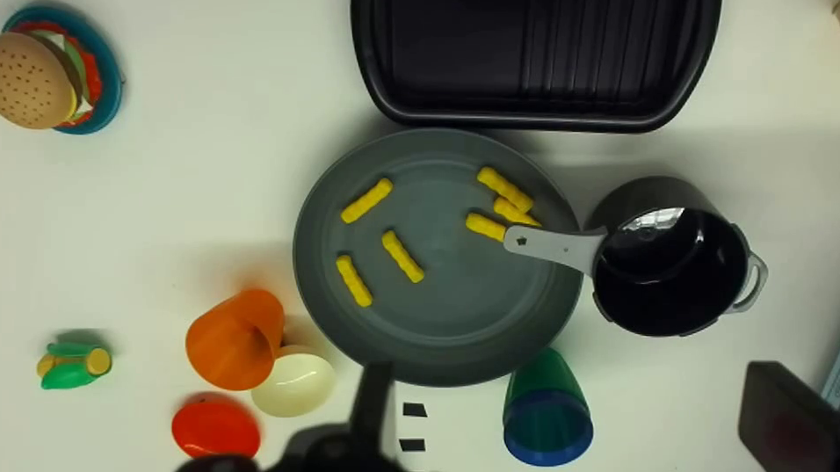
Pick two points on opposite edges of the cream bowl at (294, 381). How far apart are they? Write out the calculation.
True span ≈ 7.5 cm
Edges: (270, 415), (321, 357)
Span in pixels = √((321 - 270)² + (415 - 357)²) = 77 px
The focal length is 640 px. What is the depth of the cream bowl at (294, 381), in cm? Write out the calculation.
Distance from the camera = focal length · true span / span in pixels = 640 · 7.5 / 77 = 62.3 cm
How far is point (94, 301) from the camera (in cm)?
63.2
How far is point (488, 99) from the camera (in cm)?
50.3
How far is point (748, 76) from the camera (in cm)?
48.3
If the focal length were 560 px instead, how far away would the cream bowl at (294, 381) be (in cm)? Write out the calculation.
Distance from the camera = focal length · true span / span in pixels = 560 · 7.5 / 77 = 54.5 cm
